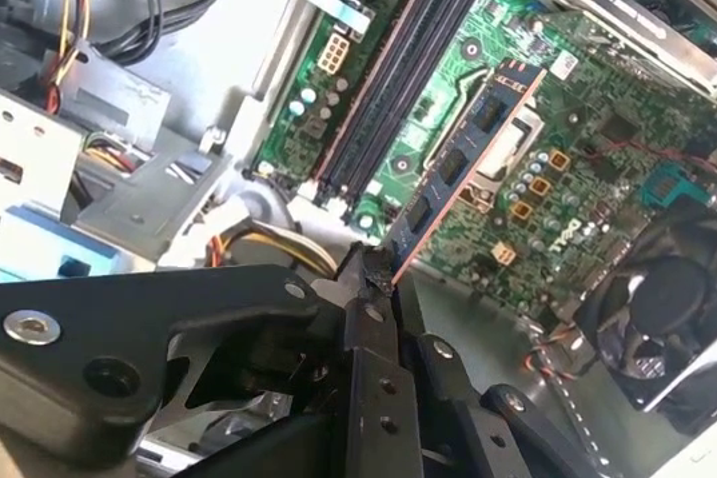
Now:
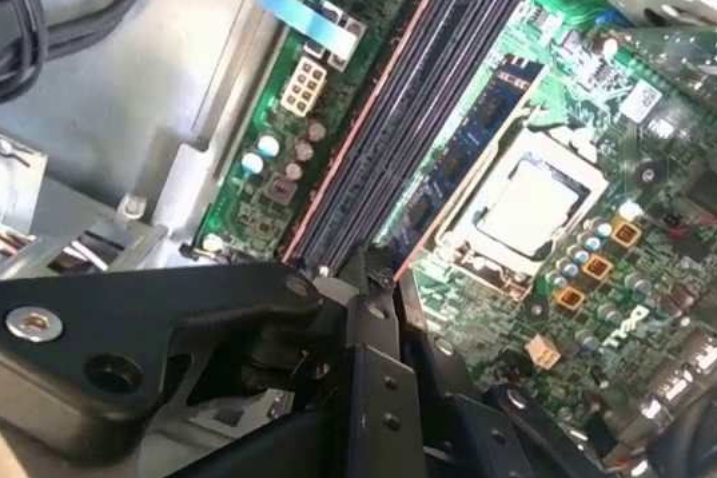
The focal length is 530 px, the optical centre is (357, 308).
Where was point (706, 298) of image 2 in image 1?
[622, 212]
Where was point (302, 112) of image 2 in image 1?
[332, 71]
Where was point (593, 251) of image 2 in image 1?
[536, 174]
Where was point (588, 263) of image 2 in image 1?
[533, 183]
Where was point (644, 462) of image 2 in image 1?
[580, 337]
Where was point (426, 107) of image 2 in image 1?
[416, 68]
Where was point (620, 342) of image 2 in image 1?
[561, 248]
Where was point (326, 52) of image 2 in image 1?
[349, 29]
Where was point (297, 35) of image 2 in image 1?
[329, 18]
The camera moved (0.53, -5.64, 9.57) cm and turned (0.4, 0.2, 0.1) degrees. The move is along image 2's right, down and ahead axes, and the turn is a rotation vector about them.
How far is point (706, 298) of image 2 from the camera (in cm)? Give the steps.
In image 1: (622, 212)
Lens distortion: small
With the camera's turn undone = (622, 212) rotated by (-0.4, -0.2, -0.1) degrees = (619, 216)
Parallax in x = 619 − 706 = -87 px
Pixels from centre = 619 − 357 = 262 px
Depth = (focal length × move right − pixels from centre × move ahead) / parallax = (530 × 0.53 − 262 × 9.57) / (-87) = (280.9 − 2507.34) / (-87) = -2226.44 / (-87) = 25.6 cm
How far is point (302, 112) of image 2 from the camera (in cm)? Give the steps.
In image 1: (332, 71)
Lens distortion: small
With the camera's turn undone = (332, 71) rotated by (-0.4, -0.2, -0.1) degrees = (330, 75)
Parallax in y = 75 − 112 = -37 px
Pixels from centre = 75 − 308 = -233 px
Depth = (focal length × move down − pixels from centre × move ahead) / parallax = (530 × (-5.64) − (-233) × 9.57) / (-37) = (-2989.2 − (-2229.81)) / (-37) = -759.39 / (-37) = 20.5 cm
